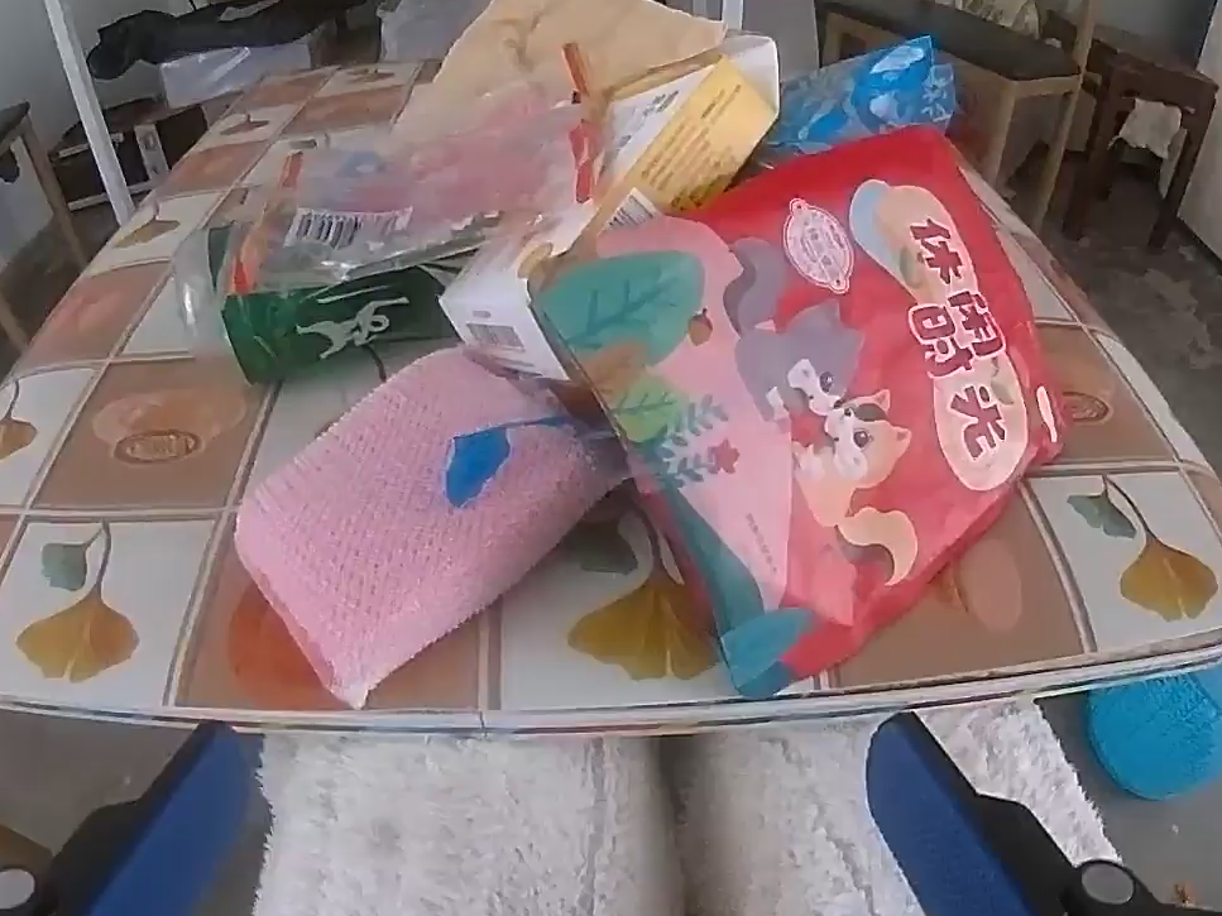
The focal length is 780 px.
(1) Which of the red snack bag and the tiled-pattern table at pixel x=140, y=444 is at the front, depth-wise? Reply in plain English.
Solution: Between the tiled-pattern table and the red snack bag, the nearer to the camera turns out to be the red snack bag.
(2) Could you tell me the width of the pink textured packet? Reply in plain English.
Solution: In reality, the pink textured packet is 10.6 cm wide.
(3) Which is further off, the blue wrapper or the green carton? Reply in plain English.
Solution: Of the blue wrapper and the green carton, the camera is farther from the green carton.
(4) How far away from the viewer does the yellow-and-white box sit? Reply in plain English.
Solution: From the viewpoint of this photo, the yellow-and-white box is 22.8 cm away.
